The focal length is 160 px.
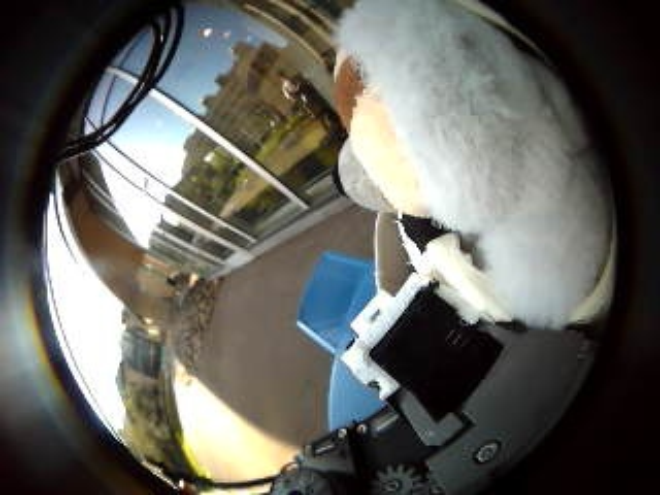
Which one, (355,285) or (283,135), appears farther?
(283,135)

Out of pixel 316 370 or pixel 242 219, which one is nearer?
pixel 316 370

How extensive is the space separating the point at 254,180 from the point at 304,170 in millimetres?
534

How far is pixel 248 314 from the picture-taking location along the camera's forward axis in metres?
1.92

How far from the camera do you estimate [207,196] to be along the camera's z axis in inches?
62.04

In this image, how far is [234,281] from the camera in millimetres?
2691

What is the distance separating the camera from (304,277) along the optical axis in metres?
1.57

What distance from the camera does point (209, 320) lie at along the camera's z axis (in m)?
2.80

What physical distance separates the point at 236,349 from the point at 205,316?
201.2cm

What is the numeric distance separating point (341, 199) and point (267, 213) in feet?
3.21

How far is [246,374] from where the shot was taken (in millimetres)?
1422

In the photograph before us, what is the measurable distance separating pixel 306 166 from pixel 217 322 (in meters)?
3.24

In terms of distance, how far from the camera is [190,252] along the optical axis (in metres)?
2.60

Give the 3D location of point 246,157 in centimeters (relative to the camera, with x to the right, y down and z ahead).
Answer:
(-71.6, -74.5, 116.1)

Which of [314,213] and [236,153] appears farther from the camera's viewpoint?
[314,213]

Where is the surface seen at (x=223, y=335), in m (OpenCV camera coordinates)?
(-1.807, 1.588, 2.125)

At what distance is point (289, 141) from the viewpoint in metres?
1.19

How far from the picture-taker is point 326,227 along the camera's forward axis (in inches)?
67.22

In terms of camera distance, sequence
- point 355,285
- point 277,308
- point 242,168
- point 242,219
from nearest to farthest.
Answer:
point 355,285, point 242,168, point 277,308, point 242,219

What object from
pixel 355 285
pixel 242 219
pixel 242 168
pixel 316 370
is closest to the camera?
pixel 355 285

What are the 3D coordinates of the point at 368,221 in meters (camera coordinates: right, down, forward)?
(0.357, -0.195, 1.387)

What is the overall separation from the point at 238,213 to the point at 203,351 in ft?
11.17

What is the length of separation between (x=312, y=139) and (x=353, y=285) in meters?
1.22
